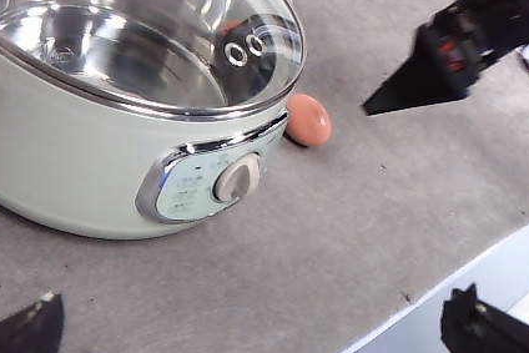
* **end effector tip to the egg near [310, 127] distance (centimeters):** 43.6
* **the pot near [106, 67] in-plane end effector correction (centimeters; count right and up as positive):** [-12.3, 0.7]
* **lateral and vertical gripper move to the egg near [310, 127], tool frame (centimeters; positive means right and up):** [5.3, -5.9]
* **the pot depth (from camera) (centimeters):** 46.8
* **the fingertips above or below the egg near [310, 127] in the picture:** below
